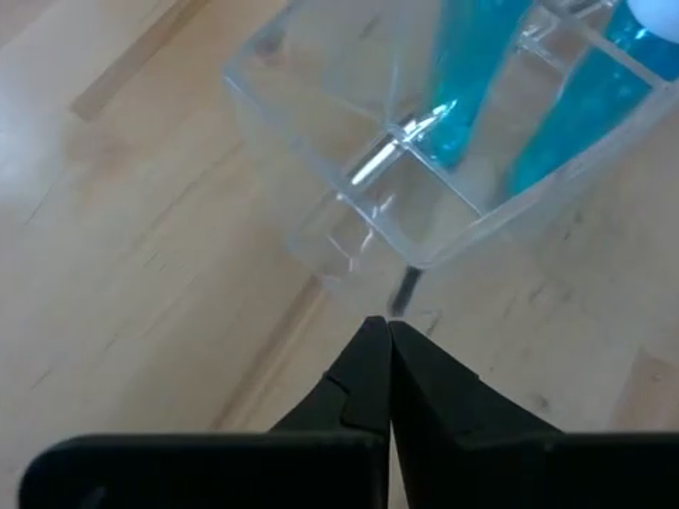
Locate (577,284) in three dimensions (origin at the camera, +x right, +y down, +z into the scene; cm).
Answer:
(10.2, 1.3, 19.3)

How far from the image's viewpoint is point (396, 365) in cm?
8.6

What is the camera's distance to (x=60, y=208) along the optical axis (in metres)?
0.207

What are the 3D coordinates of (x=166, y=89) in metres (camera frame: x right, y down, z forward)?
(-0.088, -0.083, 0.232)

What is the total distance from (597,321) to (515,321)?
0.115 feet

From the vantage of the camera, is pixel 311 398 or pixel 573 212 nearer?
pixel 311 398

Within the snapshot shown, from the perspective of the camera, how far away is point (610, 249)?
0.198 meters

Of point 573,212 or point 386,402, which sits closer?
point 386,402

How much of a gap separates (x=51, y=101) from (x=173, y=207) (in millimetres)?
89

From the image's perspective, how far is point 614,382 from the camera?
18.0cm

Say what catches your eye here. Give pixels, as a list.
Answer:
- clear holder [454, 156]

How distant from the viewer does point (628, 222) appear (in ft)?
0.666

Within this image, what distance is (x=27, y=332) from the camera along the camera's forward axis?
0.189 metres

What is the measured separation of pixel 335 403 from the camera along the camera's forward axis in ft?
0.215

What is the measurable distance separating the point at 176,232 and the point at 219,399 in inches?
2.97

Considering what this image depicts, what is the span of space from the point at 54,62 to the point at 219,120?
9.5 centimetres

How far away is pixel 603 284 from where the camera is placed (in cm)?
19.3
